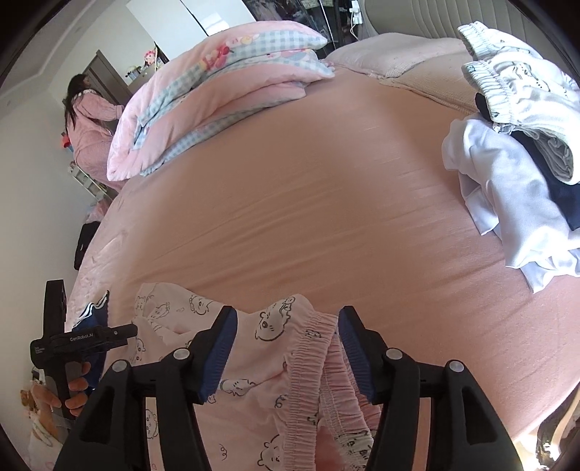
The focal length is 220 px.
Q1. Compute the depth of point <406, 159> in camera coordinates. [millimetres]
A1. Approximately 246 millimetres

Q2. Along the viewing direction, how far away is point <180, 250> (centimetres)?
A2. Approximately 35.4 centimetres

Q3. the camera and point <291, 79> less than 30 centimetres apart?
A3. No

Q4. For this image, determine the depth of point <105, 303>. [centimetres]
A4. Approximately 39.8 centimetres

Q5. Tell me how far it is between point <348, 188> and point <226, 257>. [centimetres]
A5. Approximately 18.1 centimetres

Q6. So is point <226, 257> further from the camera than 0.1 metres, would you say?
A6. Yes

